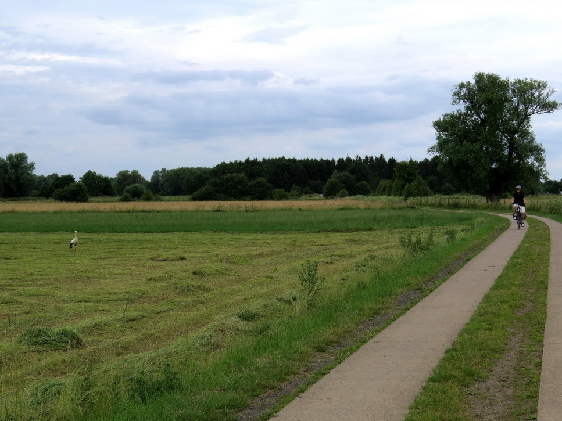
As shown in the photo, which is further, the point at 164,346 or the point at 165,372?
the point at 164,346

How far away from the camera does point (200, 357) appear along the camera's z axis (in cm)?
780

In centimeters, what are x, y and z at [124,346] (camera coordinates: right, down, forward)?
(-227, 198, 898)

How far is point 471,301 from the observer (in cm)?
1020

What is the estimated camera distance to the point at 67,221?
152ft

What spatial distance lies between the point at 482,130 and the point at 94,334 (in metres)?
61.8

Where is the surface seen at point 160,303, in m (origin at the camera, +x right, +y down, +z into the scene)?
(-2.48, 1.91, 12.69)

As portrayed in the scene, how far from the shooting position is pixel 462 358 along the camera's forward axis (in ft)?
21.6

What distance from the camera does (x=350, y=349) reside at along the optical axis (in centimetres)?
735

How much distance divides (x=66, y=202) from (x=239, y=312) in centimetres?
7110

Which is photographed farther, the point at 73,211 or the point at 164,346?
the point at 73,211

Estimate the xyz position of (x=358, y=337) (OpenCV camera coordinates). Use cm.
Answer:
(102, 168, 814)

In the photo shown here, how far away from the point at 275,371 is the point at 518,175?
64.6 m

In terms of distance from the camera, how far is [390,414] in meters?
4.91

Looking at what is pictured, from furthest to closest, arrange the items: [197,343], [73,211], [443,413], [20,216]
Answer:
[73,211] → [20,216] → [197,343] → [443,413]

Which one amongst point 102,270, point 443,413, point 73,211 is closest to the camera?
point 443,413

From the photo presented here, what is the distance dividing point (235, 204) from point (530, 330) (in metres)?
59.7

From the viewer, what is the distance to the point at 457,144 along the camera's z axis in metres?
66.6

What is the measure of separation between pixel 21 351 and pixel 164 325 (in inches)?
95.8

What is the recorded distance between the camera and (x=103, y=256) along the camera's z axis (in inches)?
897

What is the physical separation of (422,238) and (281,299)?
17393 millimetres

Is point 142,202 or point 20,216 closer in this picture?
point 20,216

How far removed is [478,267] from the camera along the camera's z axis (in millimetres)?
14609
